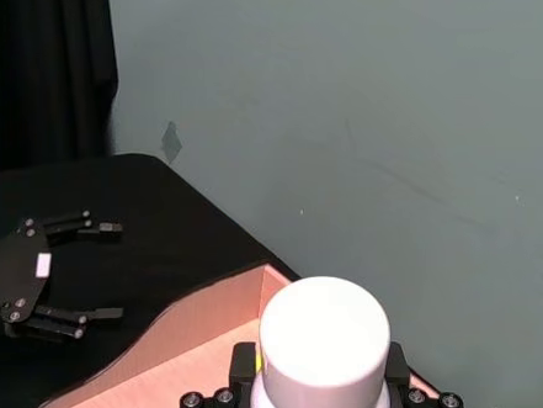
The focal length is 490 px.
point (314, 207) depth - 0.577 meters.
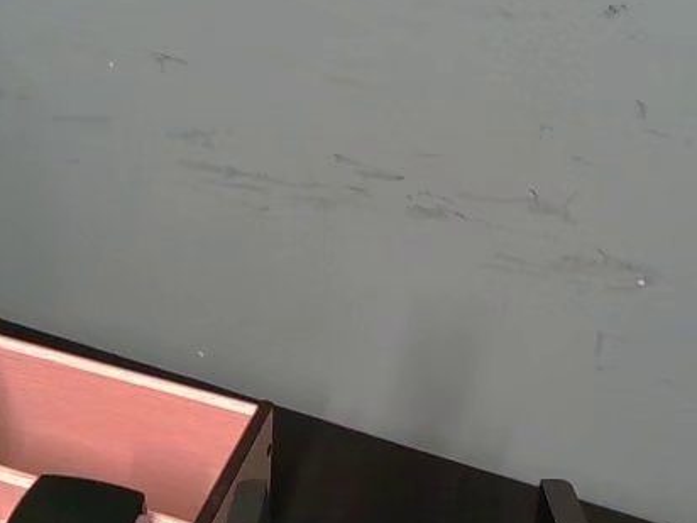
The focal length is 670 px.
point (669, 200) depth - 0.325 meters.
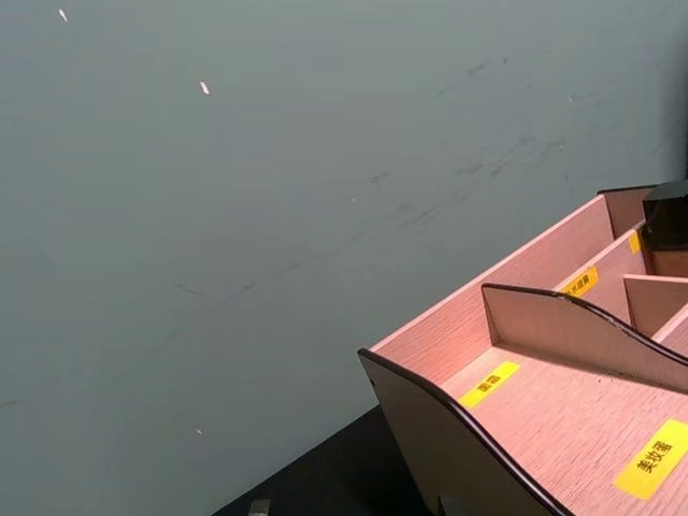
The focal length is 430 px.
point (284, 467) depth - 0.432 meters.
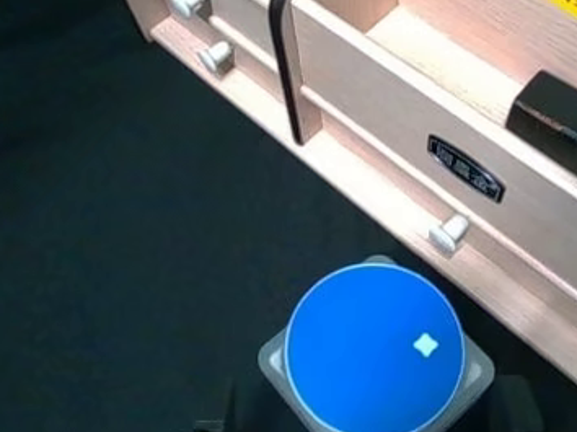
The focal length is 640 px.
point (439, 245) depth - 0.244 meters.
